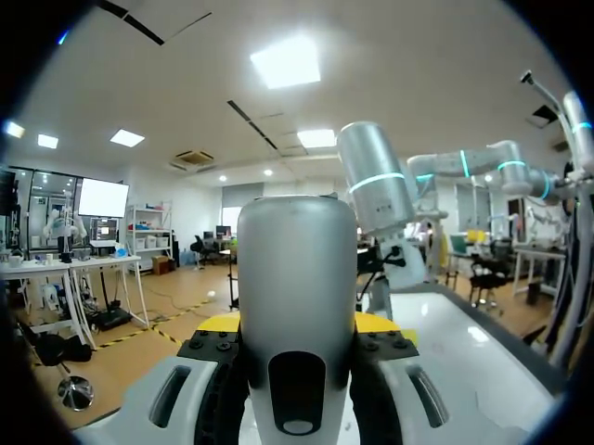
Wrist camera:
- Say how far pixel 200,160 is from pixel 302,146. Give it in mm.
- 2369 mm
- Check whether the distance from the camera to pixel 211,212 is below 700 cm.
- yes
